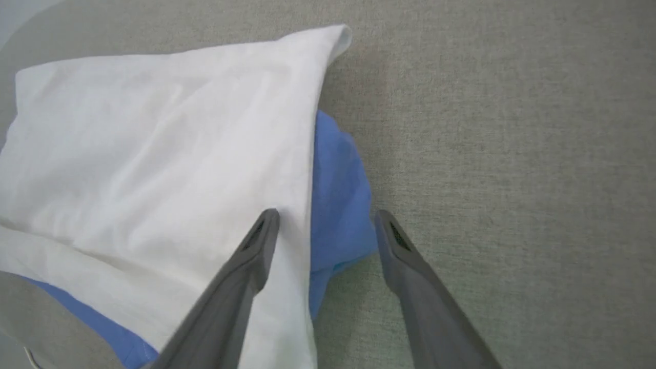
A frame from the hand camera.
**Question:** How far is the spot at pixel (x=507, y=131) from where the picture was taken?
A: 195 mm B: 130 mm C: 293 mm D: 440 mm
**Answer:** B

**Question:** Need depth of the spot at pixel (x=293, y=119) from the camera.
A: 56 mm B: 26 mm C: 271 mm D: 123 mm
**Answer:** D

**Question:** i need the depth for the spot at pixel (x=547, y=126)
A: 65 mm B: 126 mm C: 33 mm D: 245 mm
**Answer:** B

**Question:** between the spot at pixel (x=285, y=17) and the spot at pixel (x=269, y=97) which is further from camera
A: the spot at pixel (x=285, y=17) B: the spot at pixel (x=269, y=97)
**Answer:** A

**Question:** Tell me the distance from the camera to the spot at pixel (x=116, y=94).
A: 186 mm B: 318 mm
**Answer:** A

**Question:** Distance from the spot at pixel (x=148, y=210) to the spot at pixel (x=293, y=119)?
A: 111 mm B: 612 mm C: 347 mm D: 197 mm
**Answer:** A

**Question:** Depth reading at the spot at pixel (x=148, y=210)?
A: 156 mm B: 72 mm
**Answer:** A

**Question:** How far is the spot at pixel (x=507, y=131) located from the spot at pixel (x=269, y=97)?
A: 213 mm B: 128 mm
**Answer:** B

